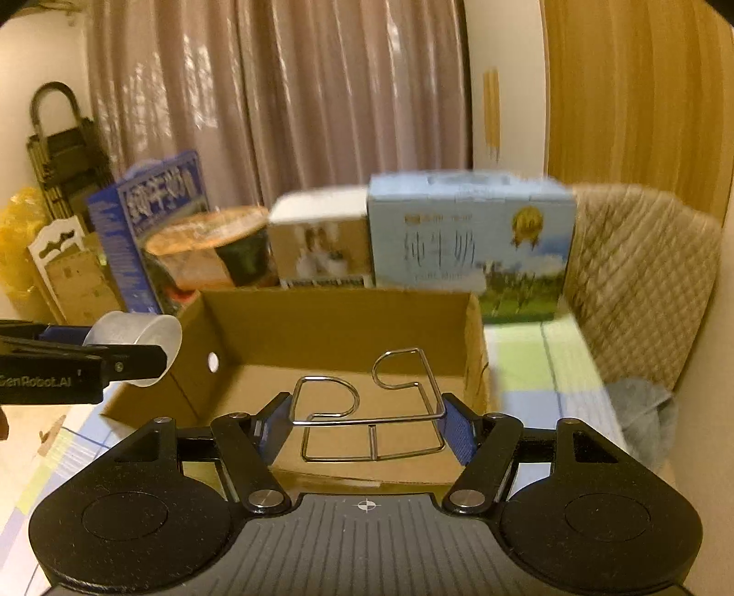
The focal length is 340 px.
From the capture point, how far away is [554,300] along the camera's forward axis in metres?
0.450

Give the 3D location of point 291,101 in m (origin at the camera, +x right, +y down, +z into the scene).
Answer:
(-0.293, -0.841, 1.122)

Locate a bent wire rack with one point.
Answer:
(372, 421)

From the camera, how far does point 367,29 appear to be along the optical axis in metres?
0.937

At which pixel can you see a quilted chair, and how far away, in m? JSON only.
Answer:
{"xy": [642, 266], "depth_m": 0.463}

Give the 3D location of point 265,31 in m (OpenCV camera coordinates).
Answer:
(-0.403, -1.129, 0.959)

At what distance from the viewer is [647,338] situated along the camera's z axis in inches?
20.73

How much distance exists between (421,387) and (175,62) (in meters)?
1.653

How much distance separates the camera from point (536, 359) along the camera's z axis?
0.418 metres

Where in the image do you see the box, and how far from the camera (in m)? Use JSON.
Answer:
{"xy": [340, 321], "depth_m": 0.383}

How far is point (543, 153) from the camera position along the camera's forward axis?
47.1cm

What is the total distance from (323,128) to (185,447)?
1.426m

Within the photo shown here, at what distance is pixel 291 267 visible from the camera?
451 mm

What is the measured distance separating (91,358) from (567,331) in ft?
1.782

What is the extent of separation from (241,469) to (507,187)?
17.01 inches

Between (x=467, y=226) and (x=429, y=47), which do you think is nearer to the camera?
(x=467, y=226)

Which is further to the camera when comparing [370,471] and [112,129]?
[112,129]

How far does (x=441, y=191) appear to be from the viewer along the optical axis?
0.387 meters

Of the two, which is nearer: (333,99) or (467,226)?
(467,226)

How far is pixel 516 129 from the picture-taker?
59.6cm
